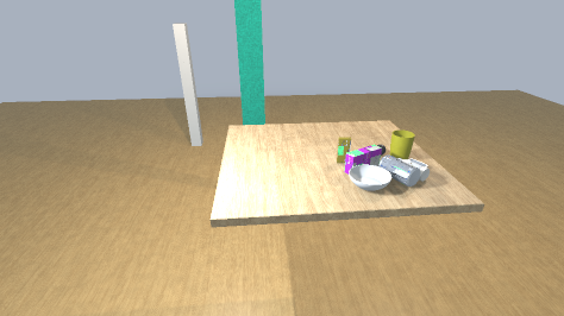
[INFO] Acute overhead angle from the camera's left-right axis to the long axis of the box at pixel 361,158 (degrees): 32
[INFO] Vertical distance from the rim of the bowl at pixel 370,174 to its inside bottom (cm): 3.4
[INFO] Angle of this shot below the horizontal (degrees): 26
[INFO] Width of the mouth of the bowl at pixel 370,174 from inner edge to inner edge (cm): 12.9
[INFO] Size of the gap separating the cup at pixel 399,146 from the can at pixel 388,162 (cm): 7.0
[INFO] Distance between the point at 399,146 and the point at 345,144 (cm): 19.6
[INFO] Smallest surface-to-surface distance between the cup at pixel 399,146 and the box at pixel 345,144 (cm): 16.0
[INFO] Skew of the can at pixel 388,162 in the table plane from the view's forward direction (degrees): 33
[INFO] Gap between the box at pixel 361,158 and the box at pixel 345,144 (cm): 4.1
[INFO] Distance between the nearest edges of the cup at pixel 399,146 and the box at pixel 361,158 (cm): 7.5
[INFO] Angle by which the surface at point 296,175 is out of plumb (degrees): 90
